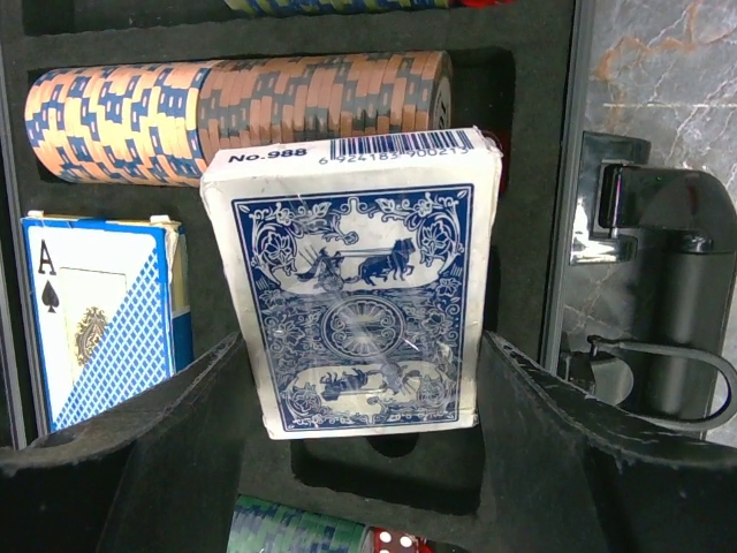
(1) To grasp the blue-backed card deck seen at (350,218), what opening width is needed? Roughly is fine.
Solution: 6 cm.
(2) What's the distance from my viewpoint to the blue-backed card deck seen at (350,218)? Roughly is fine.
Solution: 11 cm.
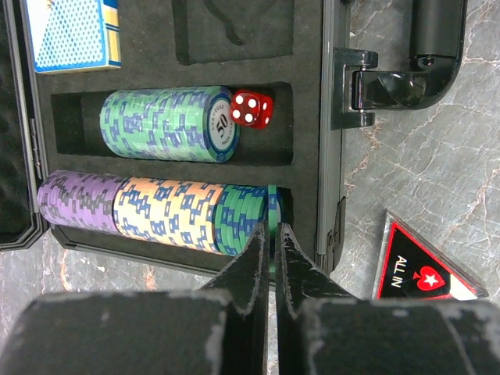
(3) To grasp the red die, what opening width is needed? Roughly is fine.
Solution: 2 cm.
(4) What's the distance from my viewpoint to the triangular marker seen at (419,275)? Roughly is fine.
Solution: 20 cm.
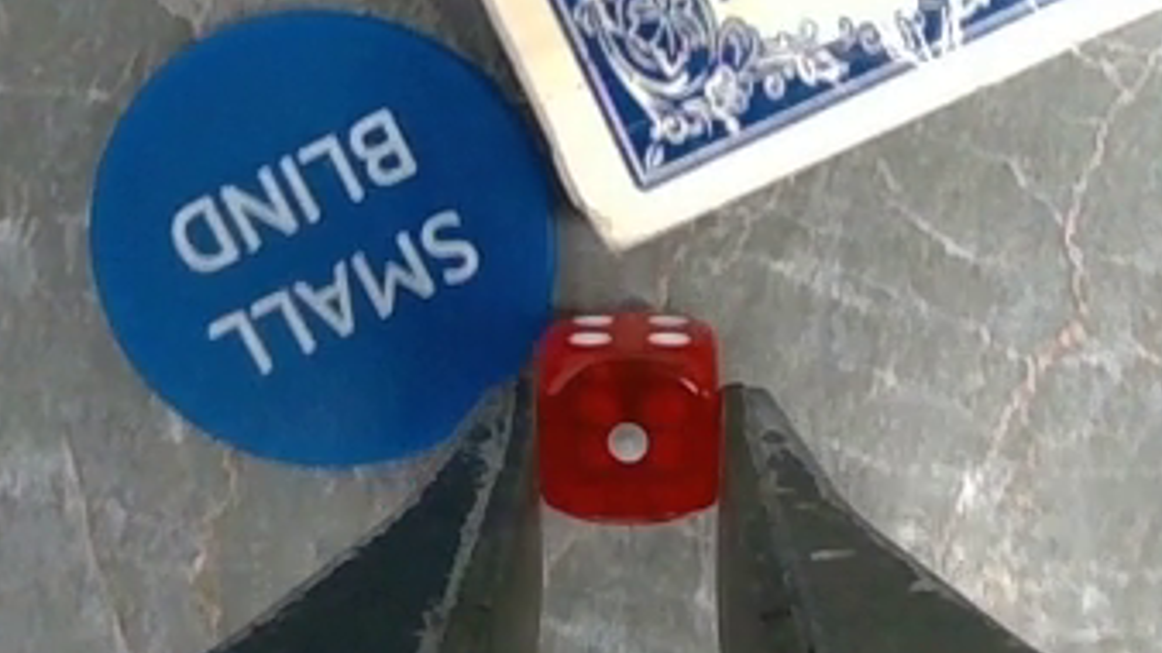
(5) To grasp the blue round button, what opening width is needed? Roughly is fine.
Solution: 5 cm.
(6) What's the distance from my viewpoint to the blue round button? Roughly is fine.
Solution: 15 cm.
